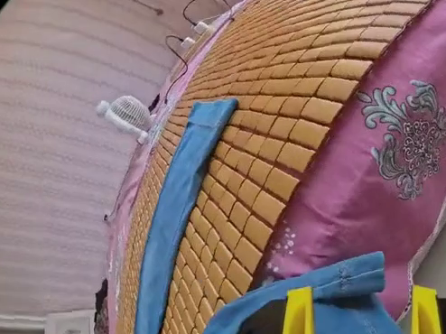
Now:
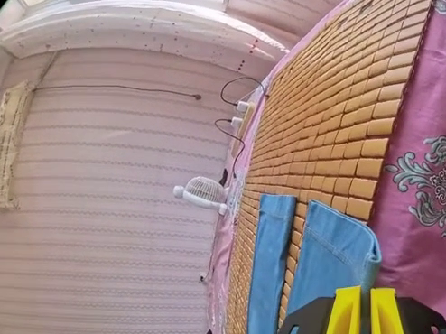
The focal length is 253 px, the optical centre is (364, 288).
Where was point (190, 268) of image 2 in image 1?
[95, 203]
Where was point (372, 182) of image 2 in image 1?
[335, 105]
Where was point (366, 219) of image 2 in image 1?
[314, 148]
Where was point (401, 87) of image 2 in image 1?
[405, 19]
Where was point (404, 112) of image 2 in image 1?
[399, 44]
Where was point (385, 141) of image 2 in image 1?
[366, 64]
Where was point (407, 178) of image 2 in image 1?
[379, 114]
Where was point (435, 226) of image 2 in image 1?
[393, 182]
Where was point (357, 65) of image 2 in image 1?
out of view
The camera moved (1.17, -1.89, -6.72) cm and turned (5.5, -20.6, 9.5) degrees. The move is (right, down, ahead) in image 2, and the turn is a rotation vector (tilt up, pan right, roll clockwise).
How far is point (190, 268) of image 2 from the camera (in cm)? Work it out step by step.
Same point in image 1: (95, 203)
Lens distortion: too large to triangulate
Depth ≈ 182.2 cm
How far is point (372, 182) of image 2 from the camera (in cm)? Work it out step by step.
Same point in image 1: (335, 105)
Lens distortion: too large to triangulate
Depth ≈ 25.6 cm
